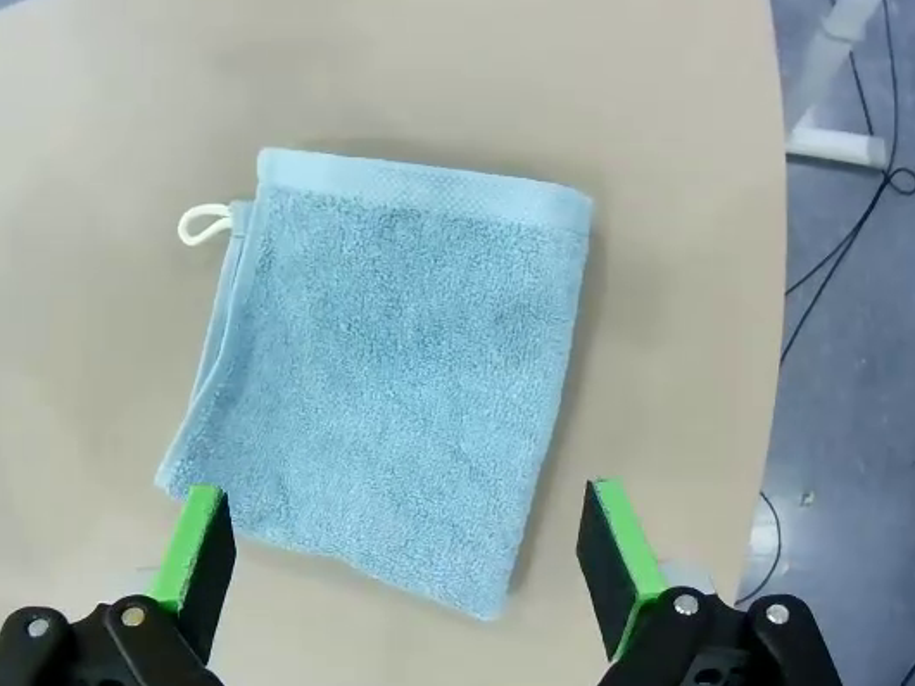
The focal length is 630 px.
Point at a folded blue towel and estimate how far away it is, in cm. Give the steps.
Location: (392, 375)
Opposite edges: (325, 556), (439, 168)
Span in the image = sqrt((439 - 325)**2 + (556 - 168)**2) = 404 px
Actual span ~ 18.0 cm
Depth = focal length * actual span / span in the image = 630 * 18.0 / 404 = 28.1 cm
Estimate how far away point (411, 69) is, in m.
0.307
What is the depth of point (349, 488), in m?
0.273
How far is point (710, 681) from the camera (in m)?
0.085
